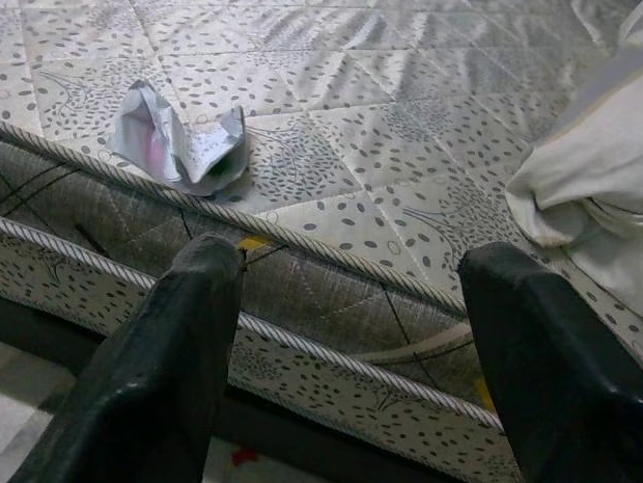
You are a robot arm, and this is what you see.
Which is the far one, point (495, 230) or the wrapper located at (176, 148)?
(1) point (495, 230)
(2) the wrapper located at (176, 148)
(1)
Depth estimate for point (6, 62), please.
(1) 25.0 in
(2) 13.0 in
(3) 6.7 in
(2)
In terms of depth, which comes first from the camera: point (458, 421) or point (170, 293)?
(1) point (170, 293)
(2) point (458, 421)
(1)
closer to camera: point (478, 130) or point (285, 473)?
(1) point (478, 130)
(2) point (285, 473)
(1)
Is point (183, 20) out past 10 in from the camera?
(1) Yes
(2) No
(1)
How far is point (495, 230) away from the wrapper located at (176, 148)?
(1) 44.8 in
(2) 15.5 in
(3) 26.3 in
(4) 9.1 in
(4)
